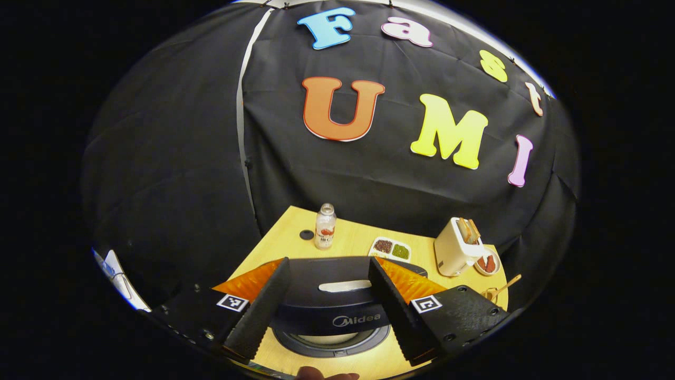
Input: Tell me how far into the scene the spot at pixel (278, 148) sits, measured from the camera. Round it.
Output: Roughly 26 inches.
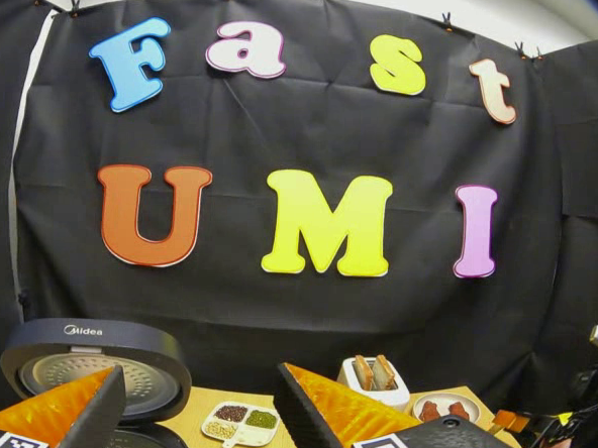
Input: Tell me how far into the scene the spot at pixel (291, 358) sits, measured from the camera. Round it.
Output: Roughly 31 inches.
